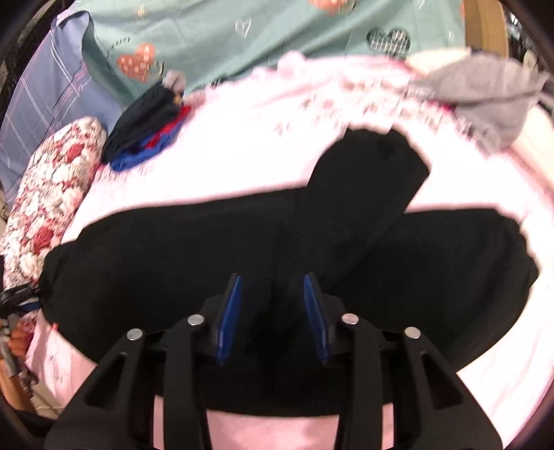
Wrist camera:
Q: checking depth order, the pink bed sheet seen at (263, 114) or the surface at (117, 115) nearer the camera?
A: The pink bed sheet seen at (263, 114).
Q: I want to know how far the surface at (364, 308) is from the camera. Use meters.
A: 0.143 m.
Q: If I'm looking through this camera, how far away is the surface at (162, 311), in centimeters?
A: 17.7 cm.
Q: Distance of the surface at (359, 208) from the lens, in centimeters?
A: 18.8 cm.
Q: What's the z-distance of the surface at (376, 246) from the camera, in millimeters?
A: 169 mm.
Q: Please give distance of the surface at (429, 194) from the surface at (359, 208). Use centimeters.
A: 9.2 cm.
